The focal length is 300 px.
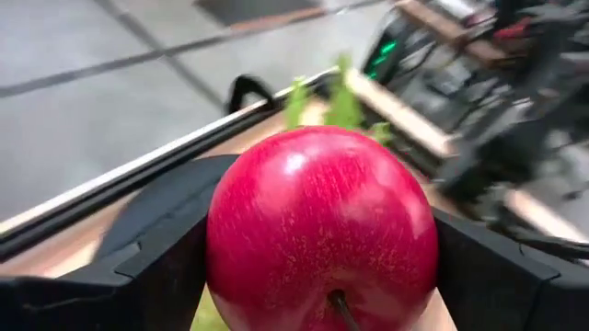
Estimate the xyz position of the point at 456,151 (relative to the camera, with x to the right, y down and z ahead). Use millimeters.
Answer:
(340, -36, 627)

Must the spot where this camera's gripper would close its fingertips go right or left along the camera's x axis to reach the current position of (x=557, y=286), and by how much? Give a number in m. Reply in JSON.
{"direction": "right", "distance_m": 0.039}

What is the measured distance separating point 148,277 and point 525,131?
1.875 feet

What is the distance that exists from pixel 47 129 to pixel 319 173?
1.75 m

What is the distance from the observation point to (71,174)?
1278 mm

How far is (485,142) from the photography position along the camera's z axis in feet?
1.68

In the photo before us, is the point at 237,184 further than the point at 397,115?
No

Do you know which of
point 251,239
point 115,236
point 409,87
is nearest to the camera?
point 251,239

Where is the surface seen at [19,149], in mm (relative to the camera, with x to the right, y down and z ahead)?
(-1197, -81, 1274)

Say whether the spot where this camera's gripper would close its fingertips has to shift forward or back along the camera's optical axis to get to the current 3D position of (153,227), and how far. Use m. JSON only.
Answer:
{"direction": "forward", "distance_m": 0.244}

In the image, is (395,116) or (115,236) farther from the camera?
(395,116)

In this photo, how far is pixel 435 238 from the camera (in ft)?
0.29

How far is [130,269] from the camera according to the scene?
6.0 cm

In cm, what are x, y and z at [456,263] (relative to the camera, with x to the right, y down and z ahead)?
(4.5, 2.7, 8.3)

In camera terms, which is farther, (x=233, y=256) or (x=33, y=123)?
(x=33, y=123)

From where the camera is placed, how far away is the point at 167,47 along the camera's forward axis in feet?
6.80

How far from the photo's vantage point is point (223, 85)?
199.2cm

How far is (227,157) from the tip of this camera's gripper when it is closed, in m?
0.37

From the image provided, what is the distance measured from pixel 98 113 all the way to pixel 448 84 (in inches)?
98.53

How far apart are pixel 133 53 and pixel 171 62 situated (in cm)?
23.2

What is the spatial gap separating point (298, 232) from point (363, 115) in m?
0.60

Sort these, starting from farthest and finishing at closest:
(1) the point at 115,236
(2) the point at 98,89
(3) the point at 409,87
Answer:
1. (3) the point at 409,87
2. (2) the point at 98,89
3. (1) the point at 115,236

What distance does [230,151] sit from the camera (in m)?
0.47

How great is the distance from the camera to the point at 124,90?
66.37 inches

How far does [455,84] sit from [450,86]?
4.0 centimetres

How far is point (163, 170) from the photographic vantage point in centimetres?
40.6

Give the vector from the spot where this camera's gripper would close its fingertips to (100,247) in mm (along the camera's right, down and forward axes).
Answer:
(-226, 69, 216)
